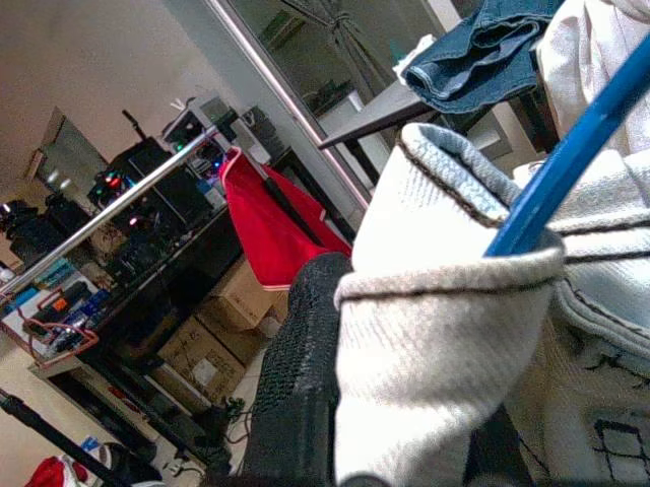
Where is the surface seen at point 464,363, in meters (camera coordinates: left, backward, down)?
(-0.021, -0.063, 0.018)

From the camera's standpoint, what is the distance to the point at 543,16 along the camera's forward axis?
478 mm

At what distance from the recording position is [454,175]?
2.49 inches

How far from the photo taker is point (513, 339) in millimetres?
63

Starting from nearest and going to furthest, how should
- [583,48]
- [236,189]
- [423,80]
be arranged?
[583,48] < [423,80] < [236,189]

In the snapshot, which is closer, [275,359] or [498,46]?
[275,359]

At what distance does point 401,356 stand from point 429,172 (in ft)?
0.10

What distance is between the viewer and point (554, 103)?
0.47m

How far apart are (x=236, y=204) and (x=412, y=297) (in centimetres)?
78.6

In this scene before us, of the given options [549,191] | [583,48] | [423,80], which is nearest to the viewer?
[549,191]

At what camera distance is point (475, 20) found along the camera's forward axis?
53.6 centimetres

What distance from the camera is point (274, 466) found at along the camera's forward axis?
67mm

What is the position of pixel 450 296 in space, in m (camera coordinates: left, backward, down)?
(-0.018, -0.060, 0.008)

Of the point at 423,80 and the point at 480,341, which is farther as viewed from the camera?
the point at 423,80

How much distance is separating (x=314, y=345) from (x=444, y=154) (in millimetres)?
37

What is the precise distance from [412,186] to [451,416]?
0.04 meters

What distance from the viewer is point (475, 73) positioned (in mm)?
544

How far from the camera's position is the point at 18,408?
0.85 meters

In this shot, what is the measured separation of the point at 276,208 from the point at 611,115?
33.14 inches

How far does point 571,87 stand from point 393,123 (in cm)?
37.7

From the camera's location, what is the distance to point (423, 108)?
660 mm

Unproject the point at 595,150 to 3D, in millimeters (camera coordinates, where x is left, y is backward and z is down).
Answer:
(-39, -60, -14)

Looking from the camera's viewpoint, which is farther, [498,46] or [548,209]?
[498,46]
